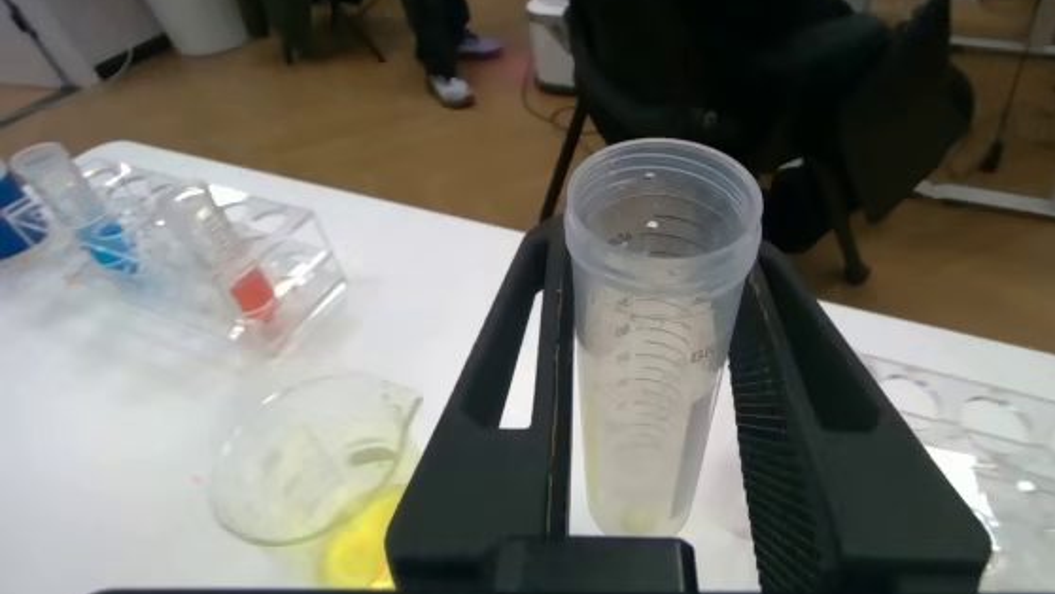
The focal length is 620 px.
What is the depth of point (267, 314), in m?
0.43
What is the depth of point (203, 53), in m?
2.71
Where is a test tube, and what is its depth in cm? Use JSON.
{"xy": [199, 222], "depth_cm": 37.4}
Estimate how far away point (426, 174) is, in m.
1.86
